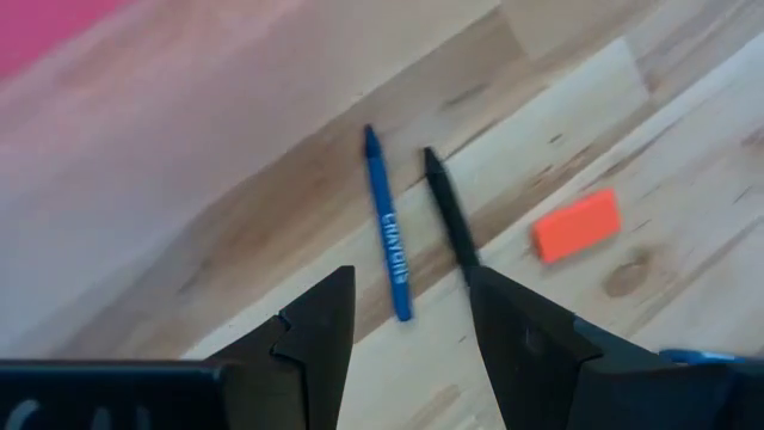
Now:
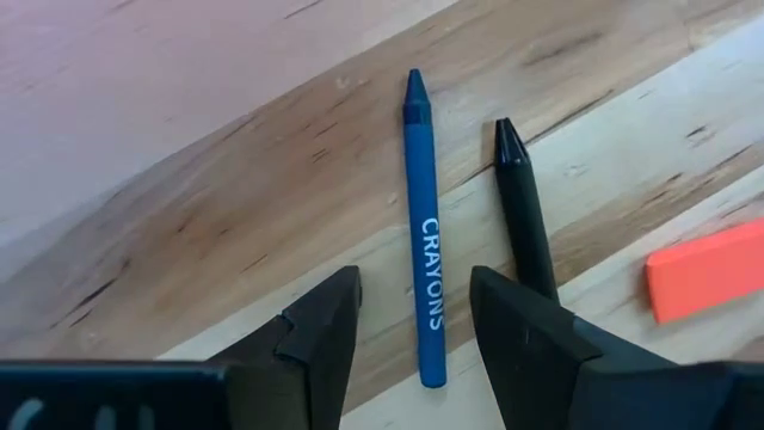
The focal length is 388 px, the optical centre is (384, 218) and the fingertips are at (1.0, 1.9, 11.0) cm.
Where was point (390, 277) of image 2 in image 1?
[368, 252]
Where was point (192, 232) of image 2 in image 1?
[244, 240]
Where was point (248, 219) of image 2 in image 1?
[278, 227]
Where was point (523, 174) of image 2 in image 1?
[445, 180]
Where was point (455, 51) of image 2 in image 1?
[394, 108]
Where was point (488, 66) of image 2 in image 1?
[417, 114]
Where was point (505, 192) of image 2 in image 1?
[436, 192]
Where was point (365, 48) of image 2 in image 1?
[338, 114]
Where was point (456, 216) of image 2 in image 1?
[407, 210]
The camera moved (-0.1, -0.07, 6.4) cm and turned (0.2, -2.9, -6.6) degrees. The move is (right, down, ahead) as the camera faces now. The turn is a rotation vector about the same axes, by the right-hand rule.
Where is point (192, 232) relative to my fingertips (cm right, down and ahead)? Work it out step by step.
In image 1: (244, 240)
Lens distortion: small
With the camera's turn undone = (244, 240) rotated by (-0.2, 2.9, 6.6) degrees = (264, 226)
Parallax in x = 264 - 192 = 72 px
Pixels from centre = 264 - 384 = -120 px
Depth = (focal length * move right - pixels from centre * move ahead) / parallax = (388 * (-0.1) - (-120) * 6.4) / 72 = (-38.8 - (-768)) / 72 = 729.2 / 72 = 10.1 cm
Right of the camera = (x - centre x) * depth / focal length = (192 - 384) * 10.1 / 388 = -5.0 cm
Down from the camera = (y - centre y) * depth / focal length = (232 - 218) * 10.1 / 388 = 0.4 cm
From the fingertips = (right, down, depth) - fingertips = (-5.0, 0.4, 10.1) - (1.0, 1.9, 11.0) = (-6.0, -1.5, -0.9) cm
Between the fingers? no
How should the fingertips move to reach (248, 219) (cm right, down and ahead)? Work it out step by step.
In image 1: (278, 227)
Lens distortion: small
With the camera's turn undone = (278, 227) rotated by (-0.2, 2.9, 6.6) degrees = (298, 217)
Parallax in x = 298 - 248 = 50 px
Pixels from centre = 298 - 384 = -86 px
Depth = (focal length * move right - pixels from centre * move ahead) / parallax = (388 * (-0.1) - (-86) * 6.4) / 50 = (-38.8 - (-550.4)) / 50 = 511.6 / 50 = 10.2 cm
Right of the camera = (x - centre x) * depth / focal length = (248 - 384) * 10.2 / 388 = -3.6 cm
Down from the camera = (y - centre y) * depth / focal length = (219 - 218) * 10.2 / 388 = 0.0 cm
From the fingertips = (right, down, depth) - fingertips = (-3.6, 0.0, 10.2) - (1.0, 1.9, 11.0) = (-4.6, -1.9, -0.8) cm
Between the fingers? no
